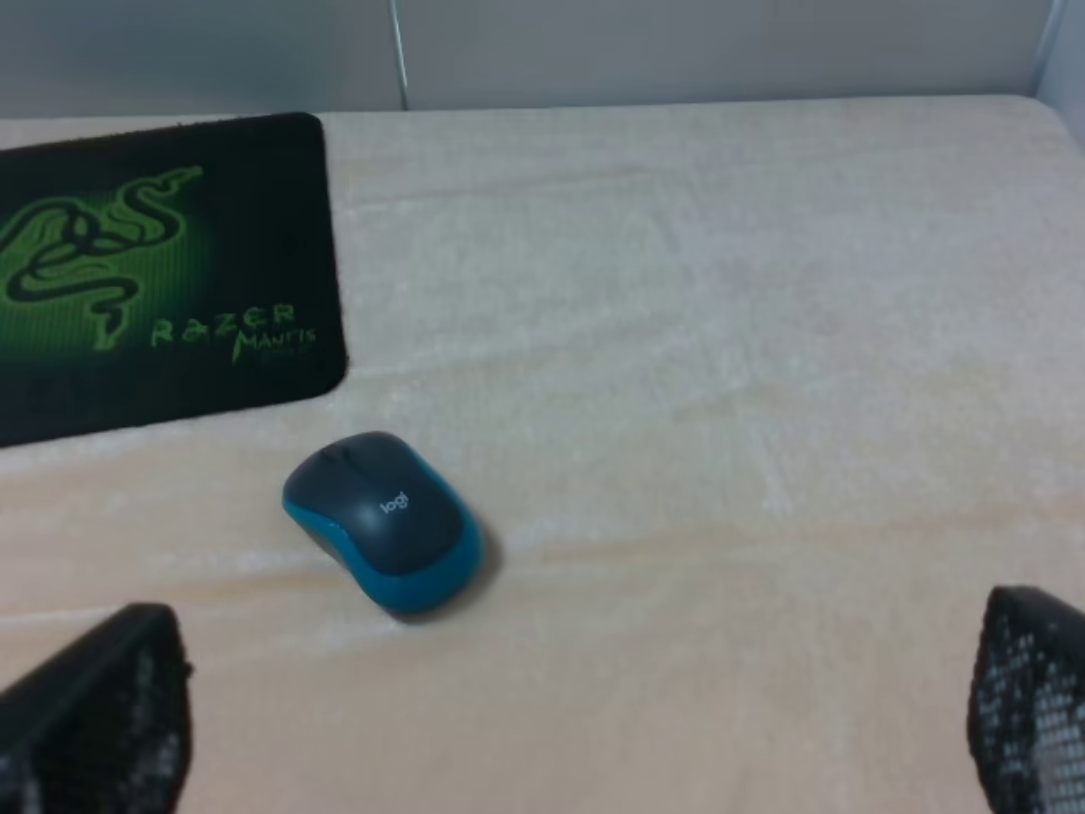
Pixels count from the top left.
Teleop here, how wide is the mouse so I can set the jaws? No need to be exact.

Close to 5 cm.

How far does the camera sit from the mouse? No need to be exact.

Roughly 40 cm.

